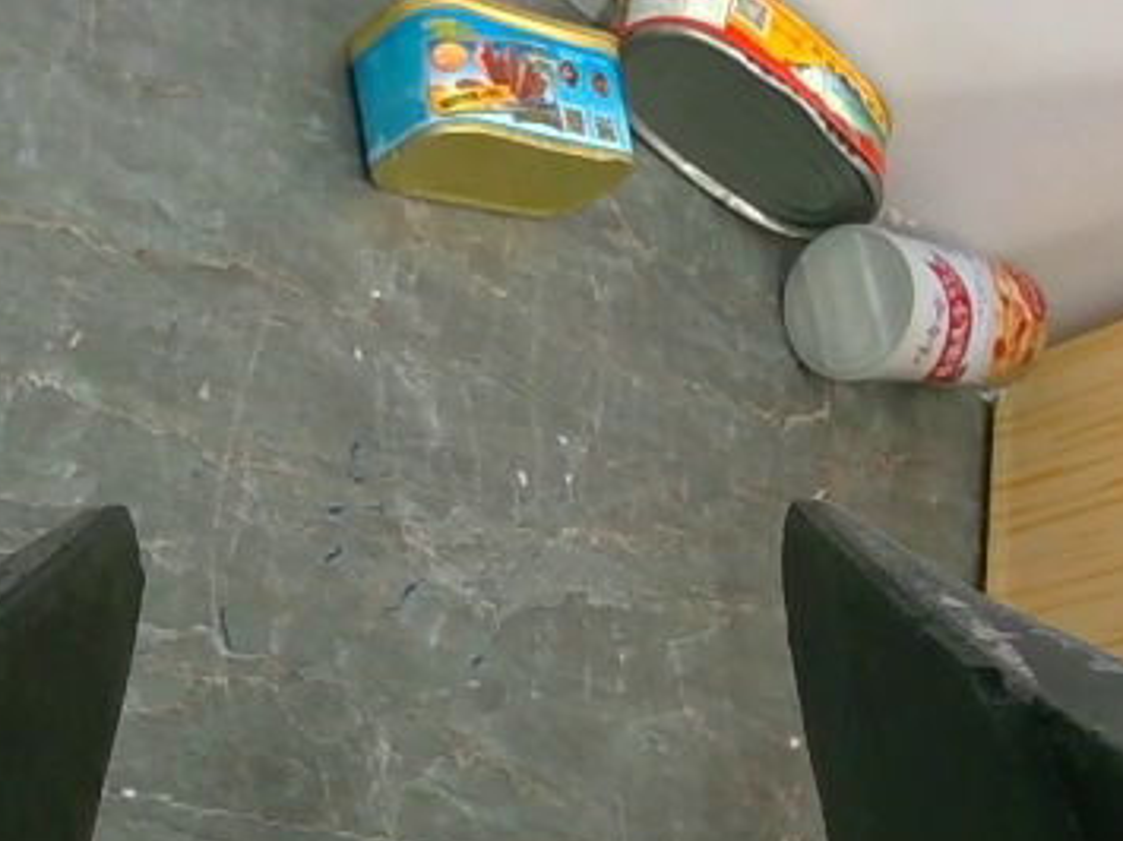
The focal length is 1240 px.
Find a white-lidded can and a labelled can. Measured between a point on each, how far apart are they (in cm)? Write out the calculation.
White-lidded can: at (887, 305), depth ≈ 51.2 cm
Labelled can: at (488, 99), depth ≈ 39.6 cm
Difference across the image ≈ 17.7 cm
Depth difference = 51.2 - 39.6 = 11.6 cm
Straight-line distance = √(difference across the image² + depth difference²) = √(17.7² + 11.6²) = 21.2 cm
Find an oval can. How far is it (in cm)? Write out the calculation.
Position in the image: (748, 99)
Edges: (685, 175), (812, 26)
Size in the image = √((812 - 685)² + (175 - 26)²) = 196 px
Physical size ≈ 8.0 cm
Depth = focal length × physical size / size in the image = 1240 × 8.0 / 196 = 50.6 cm
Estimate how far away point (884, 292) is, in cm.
51.4
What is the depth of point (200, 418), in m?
0.35
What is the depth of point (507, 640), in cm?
39.4
